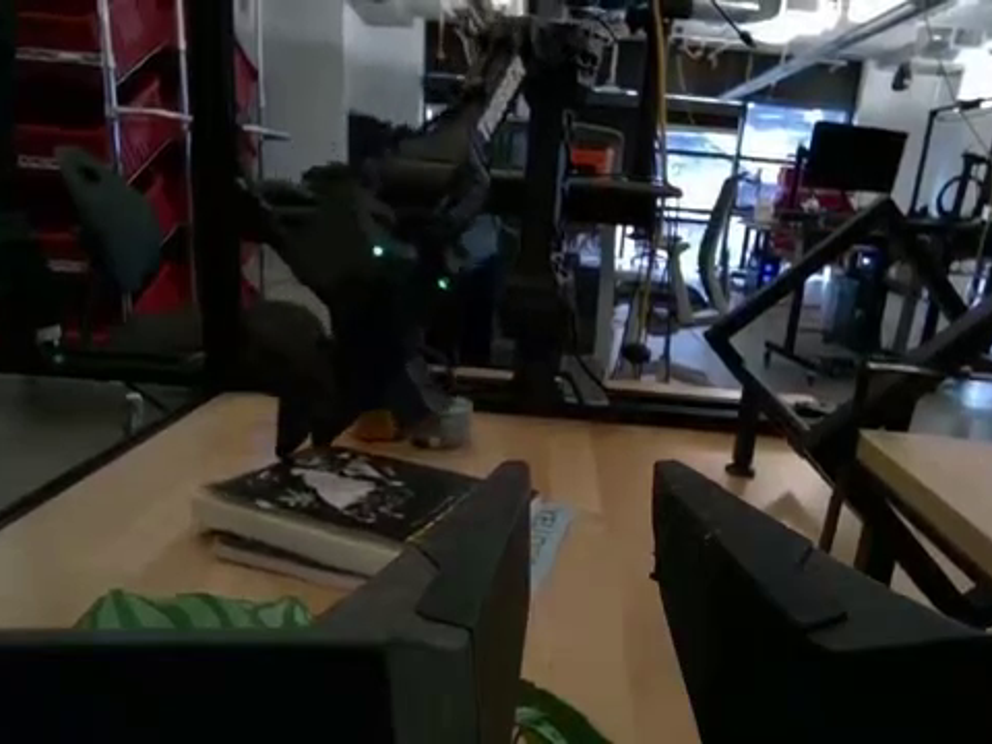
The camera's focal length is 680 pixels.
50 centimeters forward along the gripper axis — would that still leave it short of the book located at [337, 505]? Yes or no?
No
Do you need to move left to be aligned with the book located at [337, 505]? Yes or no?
Yes
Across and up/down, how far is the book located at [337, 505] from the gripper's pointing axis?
Left by 13.9 centimeters, down by 18.6 centimeters
